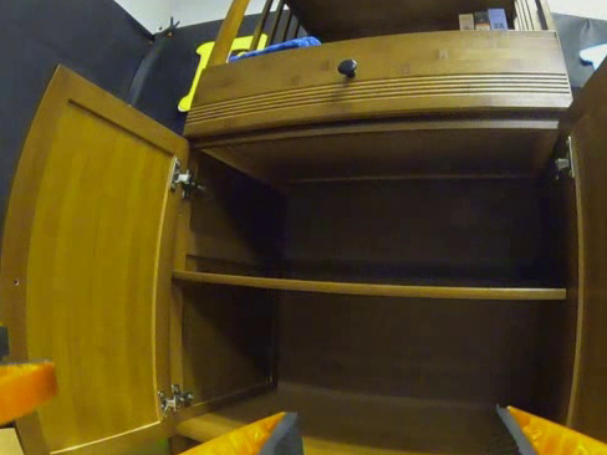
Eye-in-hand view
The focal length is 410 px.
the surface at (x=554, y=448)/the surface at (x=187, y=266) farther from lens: surface at (x=187, y=266)
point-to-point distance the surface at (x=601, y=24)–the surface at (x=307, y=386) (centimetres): 157.4
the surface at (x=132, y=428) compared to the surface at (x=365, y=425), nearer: surface at (x=132, y=428)
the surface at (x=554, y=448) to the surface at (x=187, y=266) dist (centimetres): 58.2
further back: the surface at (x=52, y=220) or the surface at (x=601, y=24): surface at (x=601, y=24)
